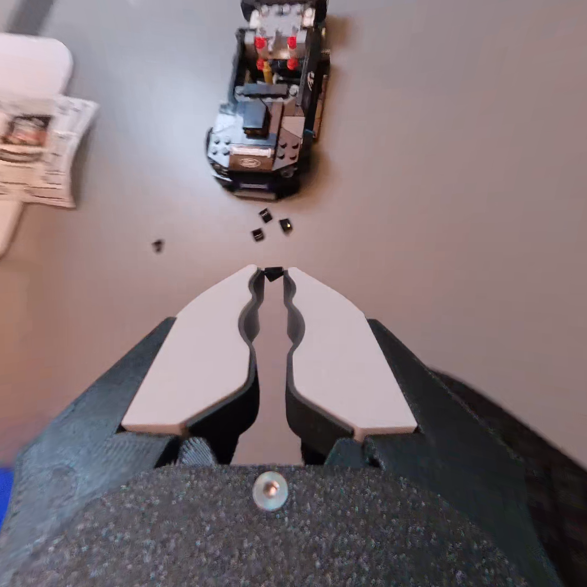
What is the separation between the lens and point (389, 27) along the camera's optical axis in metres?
0.223

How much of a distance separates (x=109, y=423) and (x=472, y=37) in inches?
12.21

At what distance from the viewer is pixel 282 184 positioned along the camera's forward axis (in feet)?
0.680

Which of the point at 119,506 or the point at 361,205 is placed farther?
the point at 361,205

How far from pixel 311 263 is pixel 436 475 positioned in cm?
16.3

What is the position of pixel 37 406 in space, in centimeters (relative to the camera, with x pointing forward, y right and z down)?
(22.2, -20.7, 9.1)

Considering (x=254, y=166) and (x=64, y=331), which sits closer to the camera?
(x=254, y=166)

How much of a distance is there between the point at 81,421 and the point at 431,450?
0.074m

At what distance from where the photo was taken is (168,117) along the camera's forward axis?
9.44 inches

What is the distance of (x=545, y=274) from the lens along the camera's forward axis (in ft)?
0.625

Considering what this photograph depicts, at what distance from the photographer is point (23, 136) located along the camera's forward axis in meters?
0.239

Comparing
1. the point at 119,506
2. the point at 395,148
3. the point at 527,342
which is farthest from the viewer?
the point at 395,148

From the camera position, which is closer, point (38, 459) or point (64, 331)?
point (38, 459)

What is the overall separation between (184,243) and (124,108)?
0.142 m

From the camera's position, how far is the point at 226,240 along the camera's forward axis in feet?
0.722

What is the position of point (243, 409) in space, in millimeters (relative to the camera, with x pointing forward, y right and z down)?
(70, -12, 28)

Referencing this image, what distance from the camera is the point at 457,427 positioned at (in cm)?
6.6

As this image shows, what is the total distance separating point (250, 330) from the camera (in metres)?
0.102

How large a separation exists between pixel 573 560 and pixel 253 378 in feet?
0.661

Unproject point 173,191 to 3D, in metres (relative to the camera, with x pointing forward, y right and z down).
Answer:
(0.231, -0.099, -0.084)

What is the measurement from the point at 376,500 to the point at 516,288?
193 mm

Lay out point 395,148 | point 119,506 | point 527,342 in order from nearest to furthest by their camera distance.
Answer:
point 119,506, point 527,342, point 395,148

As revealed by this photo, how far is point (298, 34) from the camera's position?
7.94 inches
